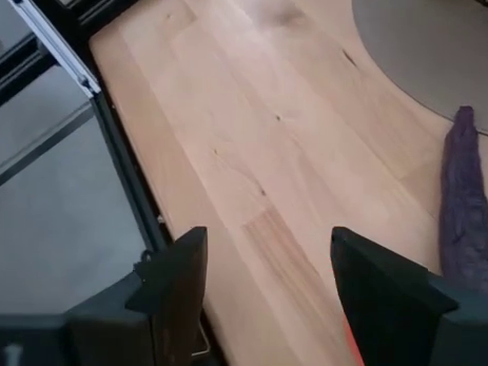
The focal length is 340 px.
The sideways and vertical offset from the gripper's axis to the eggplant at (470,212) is 13.7 cm right and 4.0 cm down.
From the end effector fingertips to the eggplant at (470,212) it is 17.6 cm.
